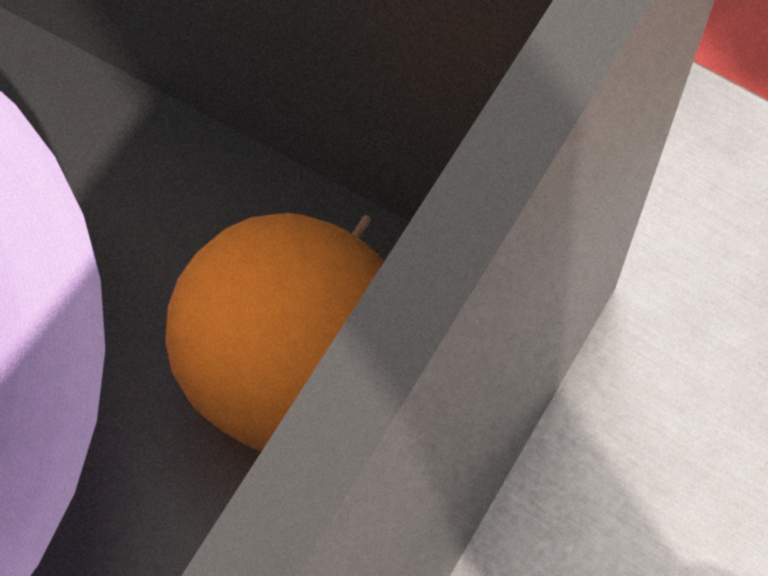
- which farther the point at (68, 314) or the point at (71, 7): the point at (71, 7)
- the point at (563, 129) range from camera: 24.1 cm
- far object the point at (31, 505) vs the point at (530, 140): the point at (31, 505)
